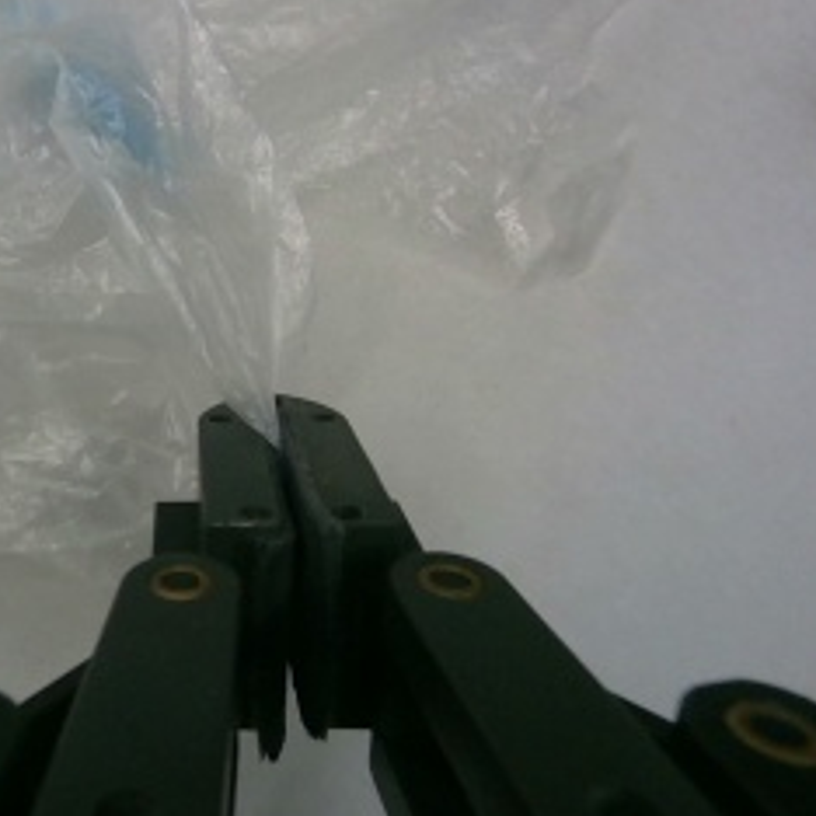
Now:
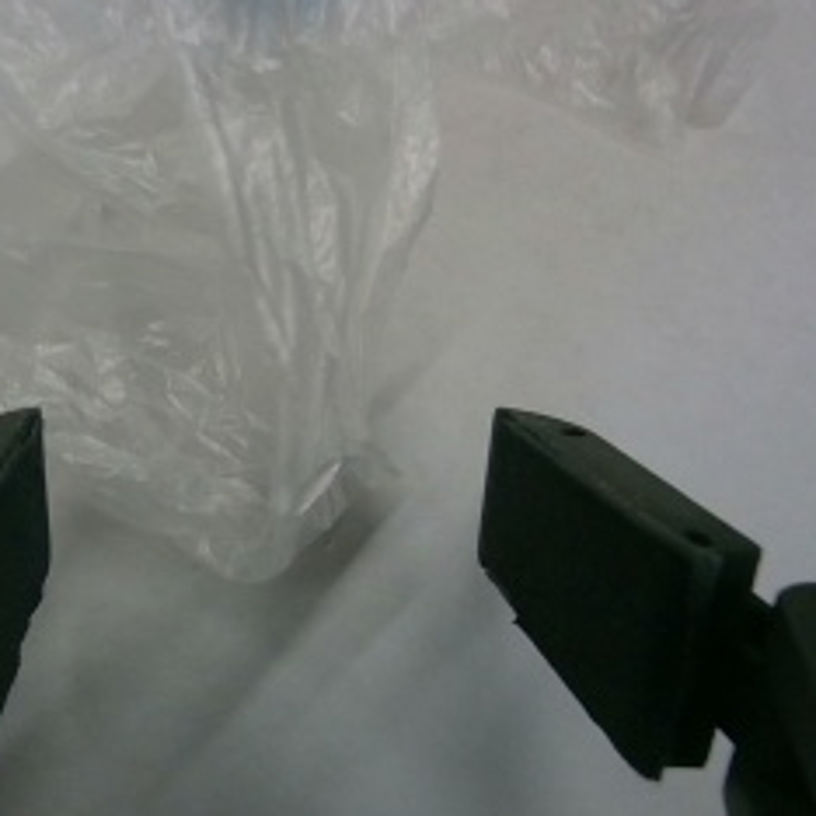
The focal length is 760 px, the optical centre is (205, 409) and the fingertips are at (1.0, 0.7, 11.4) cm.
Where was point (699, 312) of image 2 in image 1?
[578, 464]
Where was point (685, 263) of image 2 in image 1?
[559, 409]
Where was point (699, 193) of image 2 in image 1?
[567, 326]
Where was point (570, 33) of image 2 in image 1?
[428, 154]
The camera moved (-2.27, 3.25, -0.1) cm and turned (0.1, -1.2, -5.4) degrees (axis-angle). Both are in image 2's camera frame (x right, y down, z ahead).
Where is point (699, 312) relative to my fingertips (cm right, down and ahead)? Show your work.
Same point in image 1: (578, 464)
Lens distortion: small
Without the rotation = (578, 464) rotated by (-0.1, 1.2, 5.4) degrees = (591, 502)
Shift in y = 502 - 312 = 190 px
Pixels from centre = 502 - 409 = 93 px
Depth = (focal length * move down - pixels from centre * move ahead) / shift = (760 * 3.25 - 93 * (-0.1)) / 190 = (2470 - (-9.3)) / 190 = 2479.3 / 190 = 13.0 cm
Right of the camera = (x - centre x) * depth / focal length = (699 - 205) * 13.0 / 760 = 8.4 cm
Down from the camera = (y - centre y) * depth / focal length = (312 - 409) * 13.0 / 760 = -1.7 cm
From the fingertips = (right, down, depth) - fingertips = (8.4, -1.7, 13.0) - (1.0, 0.7, 11.4) = (7.4, -2.4, 1.6) cm
Between the fingers? no
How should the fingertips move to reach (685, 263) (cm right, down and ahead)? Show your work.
Same point in image 1: (559, 409)
Lens distortion: small
Without the rotation = (559, 409) rotated by (-0.1, 1.2, 5.4) degrees = (577, 445)
Shift in y = 445 - 263 = 182 px
Pixels from centre = 445 - 409 = 36 px
Depth = (focal length * move down - pixels from centre * move ahead) / shift = (760 * 3.25 - 36 * (-0.1)) / 182 = (2470 - (-3.6)) / 182 = 2473.6 / 182 = 13.6 cm
Right of the camera = (x - centre x) * depth / focal length = (685 - 205) * 13.6 / 760 = 8.6 cm
Down from the camera = (y - centre y) * depth / focal length = (263 - 409) * 13.6 / 760 = -2.6 cm
From the fingertips = (right, down, depth) - fingertips = (8.6, -2.6, 13.6) - (1.0, 0.7, 11.4) = (7.6, -3.3, 2.2) cm
Between the fingers? no
